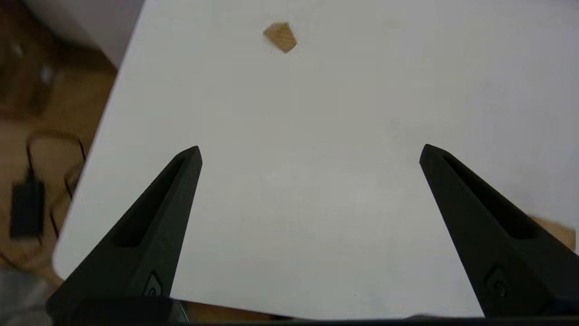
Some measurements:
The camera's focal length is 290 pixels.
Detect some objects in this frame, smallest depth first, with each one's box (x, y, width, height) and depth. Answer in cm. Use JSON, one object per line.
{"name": "brown cardboard piece", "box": [263, 23, 34, 30], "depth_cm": 42.5}
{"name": "black power adapter", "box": [9, 168, 36, 71], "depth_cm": 98.6}

